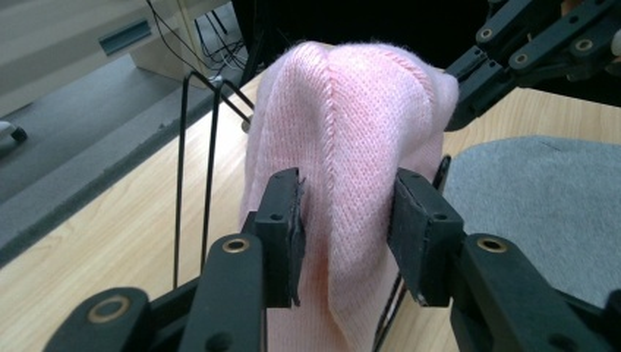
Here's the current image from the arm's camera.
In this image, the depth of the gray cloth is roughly 12.5 inches.
